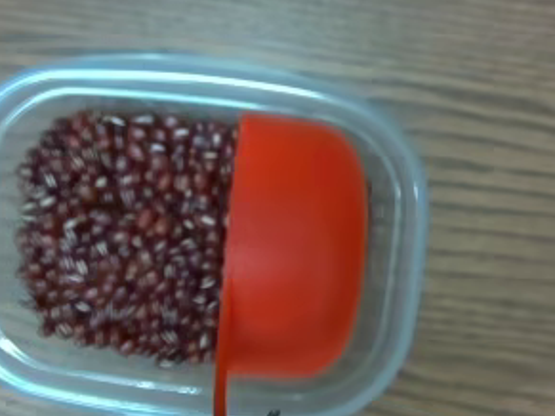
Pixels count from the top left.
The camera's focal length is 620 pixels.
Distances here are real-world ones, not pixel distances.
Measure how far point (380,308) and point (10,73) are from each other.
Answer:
19 cm.
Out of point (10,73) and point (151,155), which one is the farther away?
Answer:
Point (10,73).
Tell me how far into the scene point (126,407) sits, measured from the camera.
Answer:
20 cm.
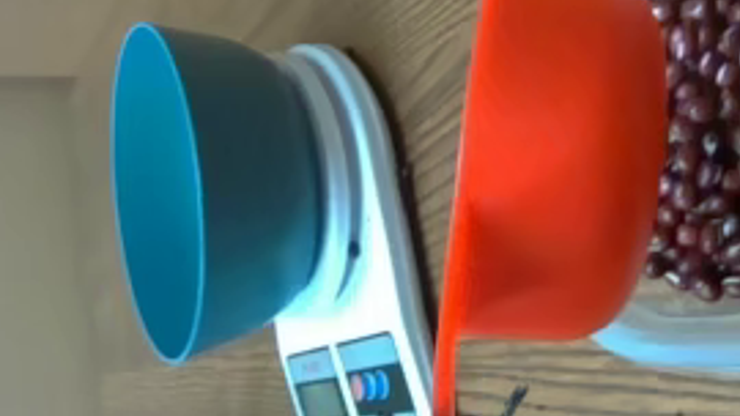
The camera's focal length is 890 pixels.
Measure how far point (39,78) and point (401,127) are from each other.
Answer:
85 cm.
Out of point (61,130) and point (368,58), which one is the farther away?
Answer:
Point (61,130).
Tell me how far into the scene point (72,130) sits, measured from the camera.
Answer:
118 cm.
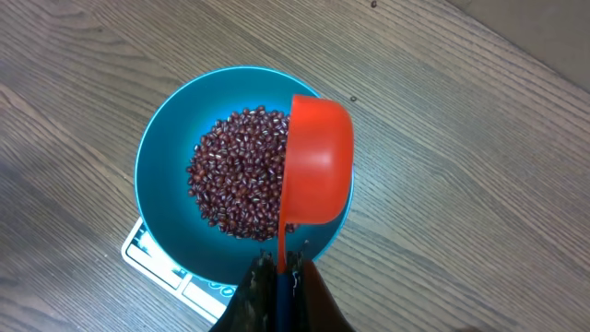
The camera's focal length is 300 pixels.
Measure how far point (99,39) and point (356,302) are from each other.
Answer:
41 cm.
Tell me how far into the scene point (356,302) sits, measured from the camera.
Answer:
31 cm.
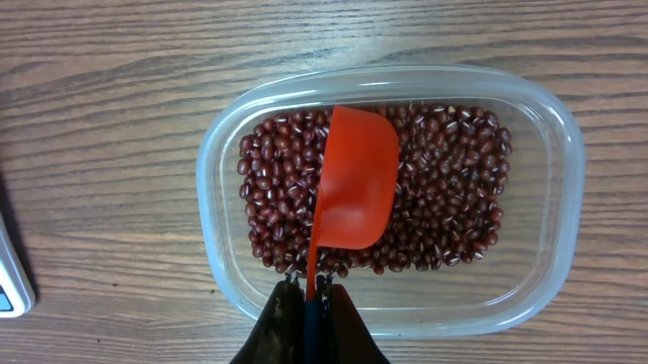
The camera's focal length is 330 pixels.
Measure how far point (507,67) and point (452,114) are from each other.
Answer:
6 cm.
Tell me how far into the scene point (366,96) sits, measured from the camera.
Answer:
17 cm.
